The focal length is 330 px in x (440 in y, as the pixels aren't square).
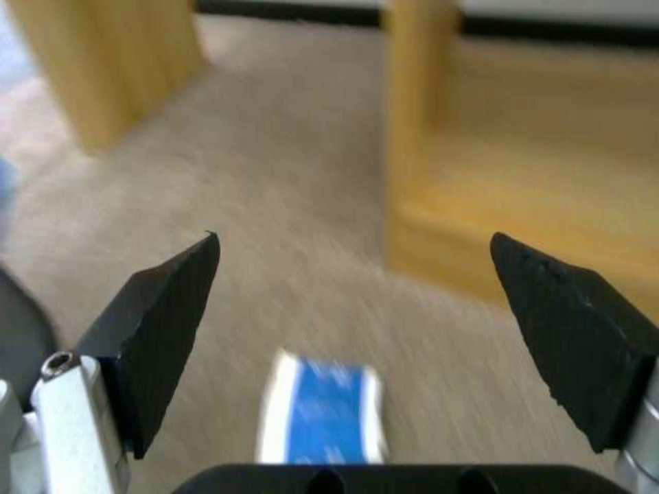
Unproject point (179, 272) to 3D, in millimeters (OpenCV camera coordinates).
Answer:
(-44, 6, 97)

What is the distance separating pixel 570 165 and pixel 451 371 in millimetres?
255

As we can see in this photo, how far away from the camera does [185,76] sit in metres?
0.96

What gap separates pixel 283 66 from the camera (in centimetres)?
89.7

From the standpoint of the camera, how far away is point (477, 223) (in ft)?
1.29

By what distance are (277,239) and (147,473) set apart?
294 millimetres

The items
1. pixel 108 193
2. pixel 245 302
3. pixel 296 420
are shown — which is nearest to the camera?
pixel 296 420

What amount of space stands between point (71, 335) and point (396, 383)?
1.547ft

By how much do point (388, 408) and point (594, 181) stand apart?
32.8 cm

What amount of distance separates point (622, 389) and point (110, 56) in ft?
3.18

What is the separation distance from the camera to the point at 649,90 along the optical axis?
0.49 m

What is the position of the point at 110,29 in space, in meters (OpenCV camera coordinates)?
(-0.502, -0.375, 0.754)

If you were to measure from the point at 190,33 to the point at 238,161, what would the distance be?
47.5cm

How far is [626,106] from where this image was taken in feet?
1.56

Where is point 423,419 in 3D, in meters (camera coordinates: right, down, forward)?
(0.106, 0.146, 0.373)

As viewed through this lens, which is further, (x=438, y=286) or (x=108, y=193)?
(x=108, y=193)

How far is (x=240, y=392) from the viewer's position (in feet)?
1.37

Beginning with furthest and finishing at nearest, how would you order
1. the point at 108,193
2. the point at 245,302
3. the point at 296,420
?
the point at 108,193, the point at 245,302, the point at 296,420

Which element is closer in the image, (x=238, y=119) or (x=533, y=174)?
(x=533, y=174)

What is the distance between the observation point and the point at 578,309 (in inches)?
3.31

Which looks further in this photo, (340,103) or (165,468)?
(340,103)

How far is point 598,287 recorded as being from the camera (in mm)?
87

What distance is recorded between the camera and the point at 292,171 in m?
0.65
